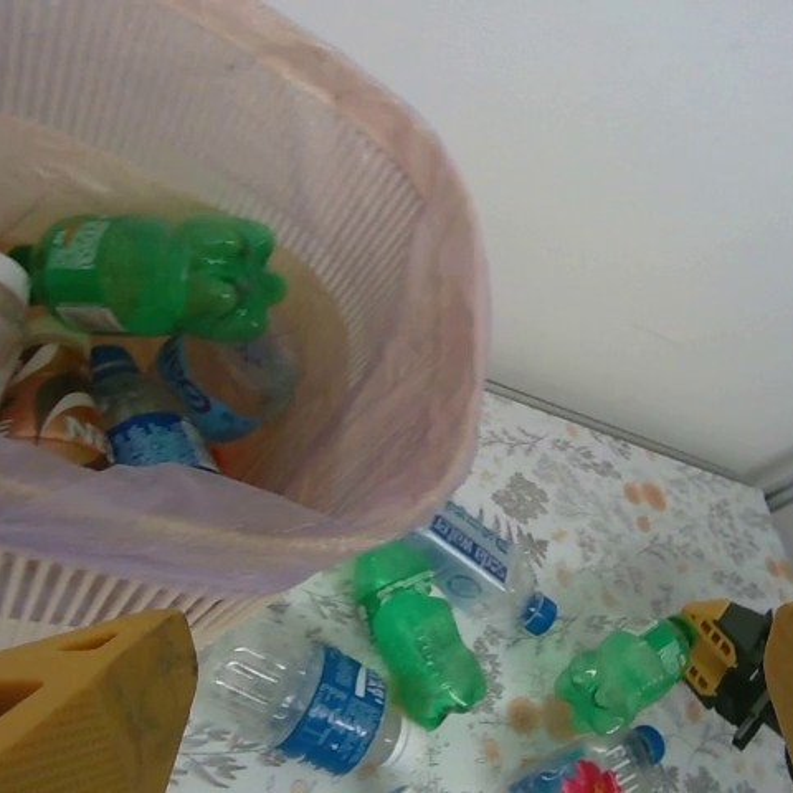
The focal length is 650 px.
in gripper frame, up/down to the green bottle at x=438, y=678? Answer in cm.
down: 28.9 centimeters
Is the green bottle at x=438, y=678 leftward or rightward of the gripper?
left
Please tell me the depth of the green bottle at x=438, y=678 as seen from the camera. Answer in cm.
43.9 centimeters
